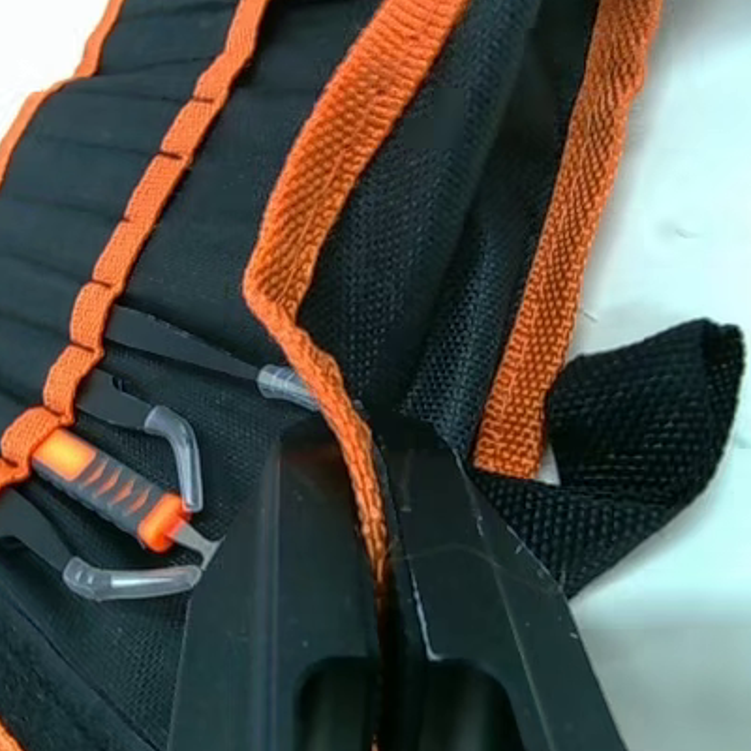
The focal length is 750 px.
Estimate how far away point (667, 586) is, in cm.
9.7
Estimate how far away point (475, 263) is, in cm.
11.0
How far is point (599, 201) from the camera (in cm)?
11.5
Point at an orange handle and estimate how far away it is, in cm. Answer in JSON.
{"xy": [81, 470], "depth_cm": 14.4}
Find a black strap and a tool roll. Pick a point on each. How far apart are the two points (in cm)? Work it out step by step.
Black strap: pixel (641, 415), depth ≈ 9.4 cm
Tool roll: pixel (327, 151), depth ≈ 9.7 cm
Offset across the image ≈ 5.2 cm
Depth offset = 9.7 − 9.4 = 0.3 cm
Distance = √(offset across the image² + depth offset²) = √(5.2² + 0.3²) = 5.2 cm
